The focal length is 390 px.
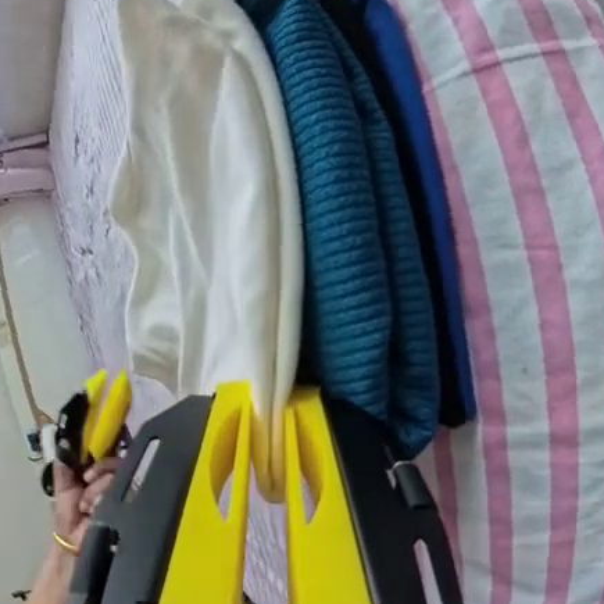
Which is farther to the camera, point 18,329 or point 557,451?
point 18,329

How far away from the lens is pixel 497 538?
180 mm

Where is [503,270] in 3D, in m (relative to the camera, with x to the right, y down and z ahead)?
(0.097, -0.019, 0.178)

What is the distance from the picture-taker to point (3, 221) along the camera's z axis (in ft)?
6.724

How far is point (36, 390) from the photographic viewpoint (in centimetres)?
201.3

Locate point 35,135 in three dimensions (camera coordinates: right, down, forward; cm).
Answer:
(-153.8, -108.5, 193.5)

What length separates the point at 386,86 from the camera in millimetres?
195

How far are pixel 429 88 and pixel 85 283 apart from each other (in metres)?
1.940

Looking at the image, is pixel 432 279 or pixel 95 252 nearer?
pixel 432 279

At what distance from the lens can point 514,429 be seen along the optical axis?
0.570 ft

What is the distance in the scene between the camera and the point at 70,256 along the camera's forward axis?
2014 millimetres

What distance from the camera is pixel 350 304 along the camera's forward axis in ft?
0.501

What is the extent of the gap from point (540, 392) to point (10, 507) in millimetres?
2716

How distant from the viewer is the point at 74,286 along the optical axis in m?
2.072

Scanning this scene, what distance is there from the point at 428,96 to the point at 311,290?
0.129 metres

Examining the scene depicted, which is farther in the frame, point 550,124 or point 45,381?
point 45,381

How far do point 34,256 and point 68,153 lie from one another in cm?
107.6

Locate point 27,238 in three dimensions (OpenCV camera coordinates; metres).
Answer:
(-1.725, -0.493, 2.128)

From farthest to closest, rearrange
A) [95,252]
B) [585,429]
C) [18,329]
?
[18,329] > [95,252] > [585,429]

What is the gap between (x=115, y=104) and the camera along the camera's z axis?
74.3cm

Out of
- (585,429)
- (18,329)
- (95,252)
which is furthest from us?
(18,329)

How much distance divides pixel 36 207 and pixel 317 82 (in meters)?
2.702

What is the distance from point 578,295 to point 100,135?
1.068 m
